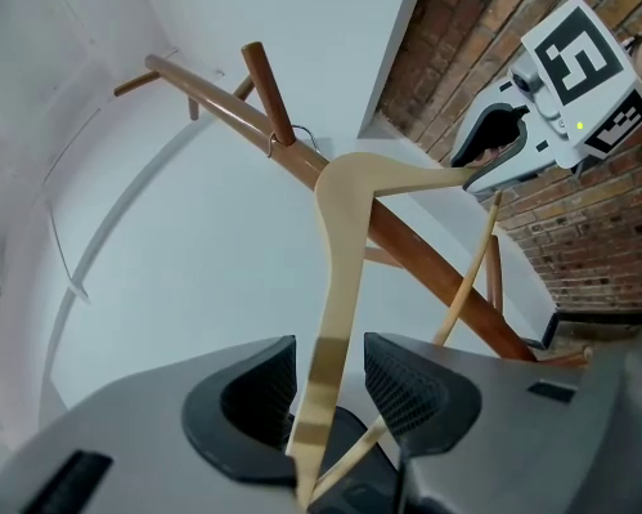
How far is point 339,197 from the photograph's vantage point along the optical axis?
5.83 inches

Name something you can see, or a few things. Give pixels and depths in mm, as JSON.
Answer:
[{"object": "peg", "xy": [268, 92], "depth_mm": 125}]

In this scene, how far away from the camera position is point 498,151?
15.5cm

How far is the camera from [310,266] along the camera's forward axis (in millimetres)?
703

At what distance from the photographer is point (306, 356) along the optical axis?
67.7 cm

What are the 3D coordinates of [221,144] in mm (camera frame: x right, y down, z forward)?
(-445, -492, 734)

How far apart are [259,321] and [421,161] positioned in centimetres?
85.4

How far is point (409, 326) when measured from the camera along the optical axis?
0.696 metres

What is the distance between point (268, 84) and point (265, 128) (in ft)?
0.160

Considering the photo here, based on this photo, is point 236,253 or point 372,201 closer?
point 372,201

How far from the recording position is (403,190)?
0.161m

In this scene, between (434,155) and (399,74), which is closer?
(399,74)

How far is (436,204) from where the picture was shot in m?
0.629

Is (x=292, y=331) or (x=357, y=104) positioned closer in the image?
(x=357, y=104)

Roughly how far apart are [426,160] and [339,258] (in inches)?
29.18

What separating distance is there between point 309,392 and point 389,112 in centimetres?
83.0

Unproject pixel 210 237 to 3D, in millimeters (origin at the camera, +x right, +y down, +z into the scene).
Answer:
(-428, -71, 694)

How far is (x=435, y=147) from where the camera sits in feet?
1.901
